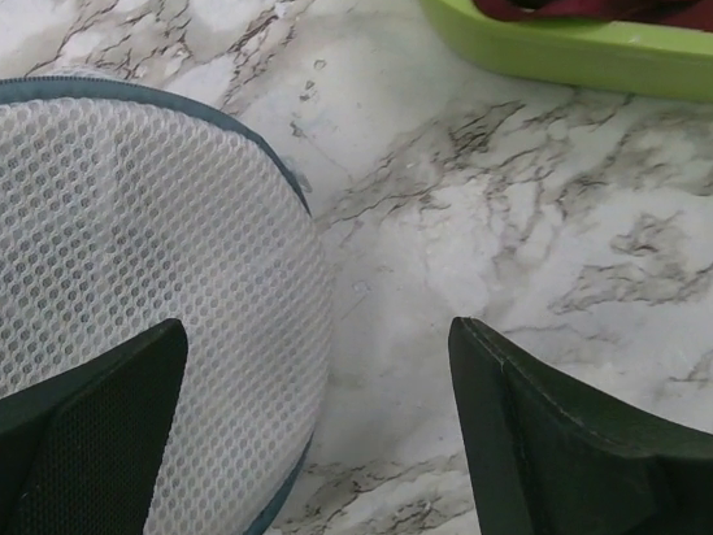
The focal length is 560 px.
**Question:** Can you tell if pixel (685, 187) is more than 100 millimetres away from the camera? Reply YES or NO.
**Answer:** YES

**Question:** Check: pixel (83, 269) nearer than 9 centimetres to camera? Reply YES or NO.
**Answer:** NO

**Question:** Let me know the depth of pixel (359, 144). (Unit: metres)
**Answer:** The camera is 0.273 metres from pixel (359, 144).

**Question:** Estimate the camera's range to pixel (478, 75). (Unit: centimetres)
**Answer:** The depth is 27.5 centimetres.

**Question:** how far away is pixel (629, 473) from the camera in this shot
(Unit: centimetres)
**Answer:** Estimated at 6.0 centimetres.

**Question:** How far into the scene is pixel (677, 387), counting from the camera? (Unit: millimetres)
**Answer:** That's 252 millimetres.

